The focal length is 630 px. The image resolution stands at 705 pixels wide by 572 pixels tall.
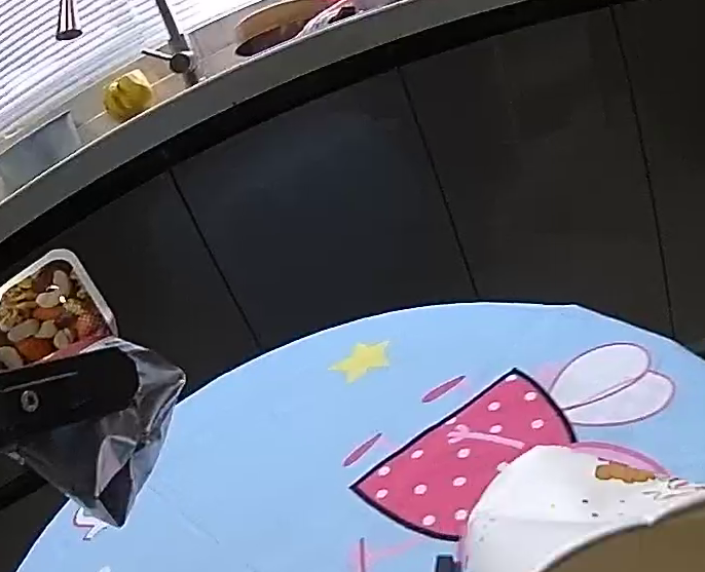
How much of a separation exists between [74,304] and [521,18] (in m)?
0.818

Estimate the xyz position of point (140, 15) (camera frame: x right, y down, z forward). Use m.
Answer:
(-0.493, -0.619, 1.280)

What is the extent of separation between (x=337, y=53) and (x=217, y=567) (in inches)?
26.60

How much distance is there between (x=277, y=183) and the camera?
2.884 feet

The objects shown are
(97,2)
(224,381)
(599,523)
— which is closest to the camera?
(599,523)

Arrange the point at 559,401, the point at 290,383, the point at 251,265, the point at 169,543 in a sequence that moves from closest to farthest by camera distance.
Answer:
the point at 559,401
the point at 169,543
the point at 290,383
the point at 251,265

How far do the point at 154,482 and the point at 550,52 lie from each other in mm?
769

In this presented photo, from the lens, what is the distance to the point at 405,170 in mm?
898

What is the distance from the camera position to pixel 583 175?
0.933 meters

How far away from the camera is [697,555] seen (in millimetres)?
109

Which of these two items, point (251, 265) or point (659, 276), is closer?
point (251, 265)

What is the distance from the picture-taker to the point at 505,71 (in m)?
0.860

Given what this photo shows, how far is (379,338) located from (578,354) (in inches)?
6.67

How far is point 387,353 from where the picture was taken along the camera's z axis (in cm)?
47.2

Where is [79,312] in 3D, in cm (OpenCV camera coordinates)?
(-8.8, 0.5, 19.1)

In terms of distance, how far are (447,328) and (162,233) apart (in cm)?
54.8

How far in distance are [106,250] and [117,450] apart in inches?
29.88

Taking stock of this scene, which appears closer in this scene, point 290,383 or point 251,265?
point 290,383

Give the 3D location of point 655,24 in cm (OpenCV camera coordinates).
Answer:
(44.2, -43.5, 85.3)

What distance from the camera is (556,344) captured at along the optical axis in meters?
0.395

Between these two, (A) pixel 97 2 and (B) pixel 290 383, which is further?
(A) pixel 97 2

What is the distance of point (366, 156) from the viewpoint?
883mm

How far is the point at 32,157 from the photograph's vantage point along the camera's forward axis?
1.236 m
